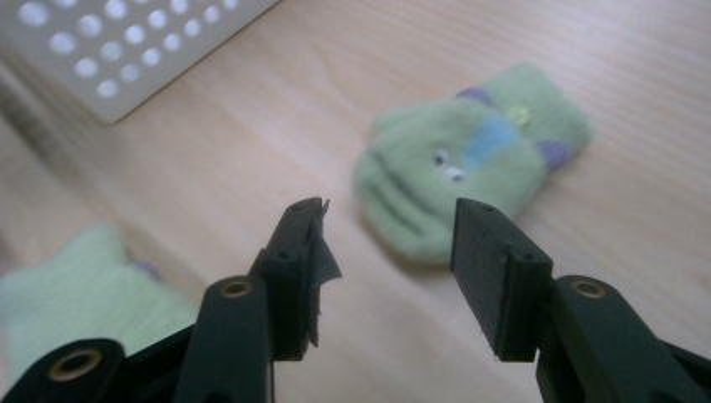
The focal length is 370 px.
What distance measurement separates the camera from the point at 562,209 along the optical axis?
169 millimetres

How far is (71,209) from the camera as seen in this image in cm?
19.5

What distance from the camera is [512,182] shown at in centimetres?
15.4

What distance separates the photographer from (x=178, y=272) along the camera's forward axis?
0.565 ft

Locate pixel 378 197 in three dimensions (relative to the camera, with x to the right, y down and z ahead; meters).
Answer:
(0.010, -0.002, 0.161)

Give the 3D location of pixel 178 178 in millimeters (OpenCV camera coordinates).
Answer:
(-95, -12, 197)

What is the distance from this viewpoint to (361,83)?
21.6 cm

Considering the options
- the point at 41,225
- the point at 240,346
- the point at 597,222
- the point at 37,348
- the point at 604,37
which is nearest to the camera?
the point at 240,346

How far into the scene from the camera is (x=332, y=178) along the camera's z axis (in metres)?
0.188

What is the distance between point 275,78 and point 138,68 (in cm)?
7.6

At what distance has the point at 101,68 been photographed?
0.624 ft

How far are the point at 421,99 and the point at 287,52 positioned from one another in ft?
0.306

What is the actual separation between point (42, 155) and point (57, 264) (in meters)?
0.098

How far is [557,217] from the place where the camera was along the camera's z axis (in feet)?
0.550

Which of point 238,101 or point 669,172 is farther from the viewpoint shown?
point 238,101

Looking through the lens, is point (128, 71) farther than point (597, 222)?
Yes

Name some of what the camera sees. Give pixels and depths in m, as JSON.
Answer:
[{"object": "white perforated basket", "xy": [126, 42], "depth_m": 0.192}, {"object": "plain mitten", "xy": [76, 294], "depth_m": 0.147}]

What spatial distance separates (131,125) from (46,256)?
0.084 metres
